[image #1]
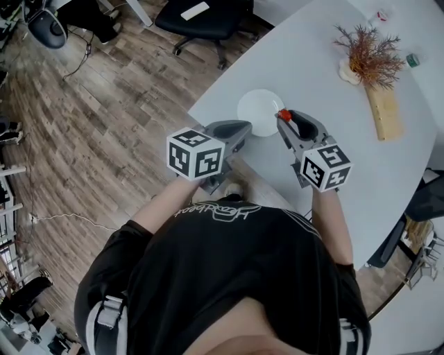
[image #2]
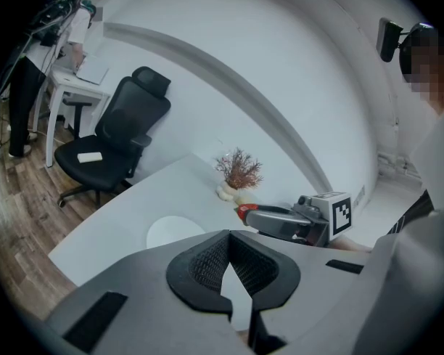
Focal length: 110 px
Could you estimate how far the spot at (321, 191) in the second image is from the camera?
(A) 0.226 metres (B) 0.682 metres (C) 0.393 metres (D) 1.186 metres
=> (D)
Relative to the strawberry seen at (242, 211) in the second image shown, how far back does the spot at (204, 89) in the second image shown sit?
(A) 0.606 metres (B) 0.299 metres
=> (A)
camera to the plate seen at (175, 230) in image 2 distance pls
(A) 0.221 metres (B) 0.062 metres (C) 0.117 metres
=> (A)
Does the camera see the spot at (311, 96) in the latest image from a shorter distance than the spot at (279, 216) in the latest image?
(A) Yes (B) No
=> (B)
